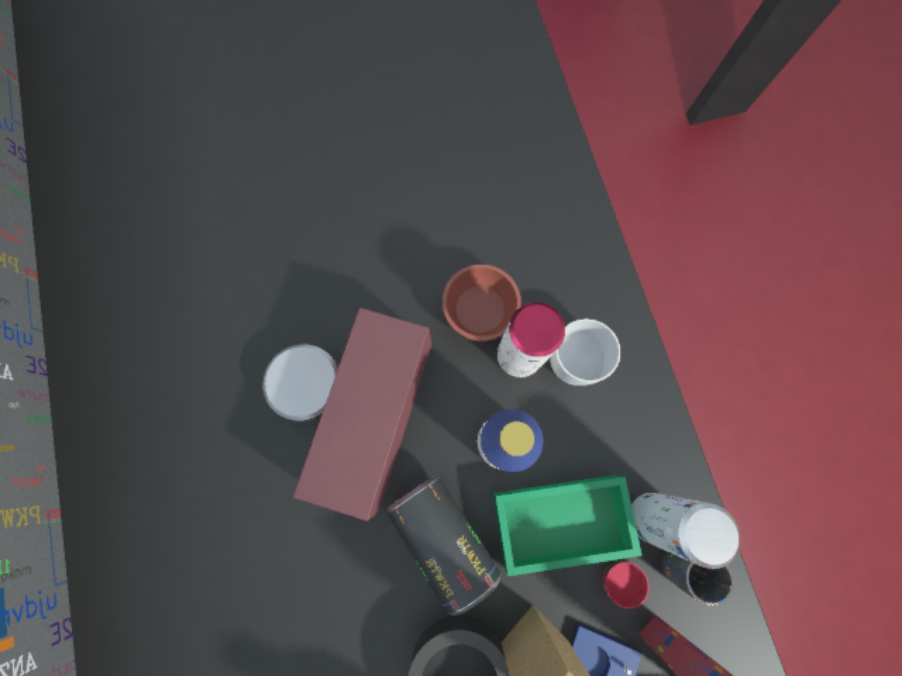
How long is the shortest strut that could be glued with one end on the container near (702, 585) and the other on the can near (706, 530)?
0.7 centimetres.
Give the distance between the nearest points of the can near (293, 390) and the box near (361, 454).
0.5 centimetres.
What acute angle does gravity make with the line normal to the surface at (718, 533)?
0°.
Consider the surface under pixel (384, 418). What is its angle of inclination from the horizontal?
0°.
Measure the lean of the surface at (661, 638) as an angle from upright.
0°.
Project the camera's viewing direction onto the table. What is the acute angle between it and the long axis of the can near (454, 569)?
33°.
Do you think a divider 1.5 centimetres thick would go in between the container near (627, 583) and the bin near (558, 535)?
No.
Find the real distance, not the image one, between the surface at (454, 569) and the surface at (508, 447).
14.0 centimetres.
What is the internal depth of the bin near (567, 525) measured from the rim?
3.3 centimetres.
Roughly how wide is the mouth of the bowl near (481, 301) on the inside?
8.1 centimetres.
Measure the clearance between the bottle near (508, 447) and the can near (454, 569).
5.0 centimetres.
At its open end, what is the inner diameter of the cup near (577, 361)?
6.6 centimetres.
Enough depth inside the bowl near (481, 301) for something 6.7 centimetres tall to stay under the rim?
No.
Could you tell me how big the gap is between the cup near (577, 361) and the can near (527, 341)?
0.6 centimetres.
